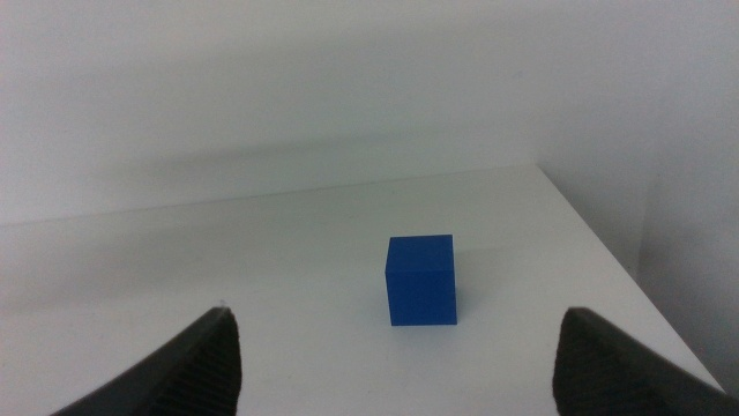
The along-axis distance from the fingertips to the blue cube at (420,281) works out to 0.230 m.
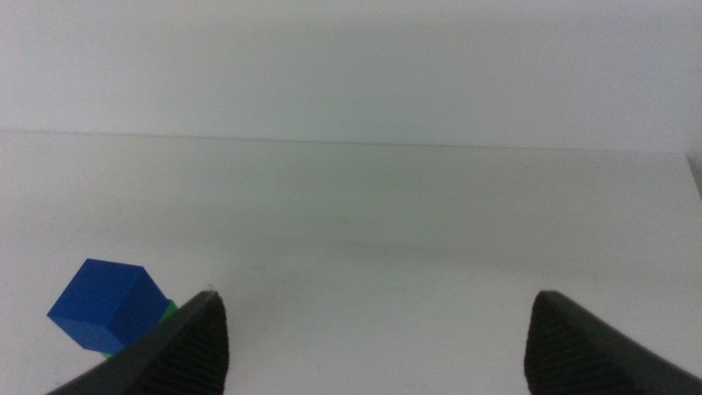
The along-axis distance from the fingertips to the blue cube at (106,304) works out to 0.200 m.
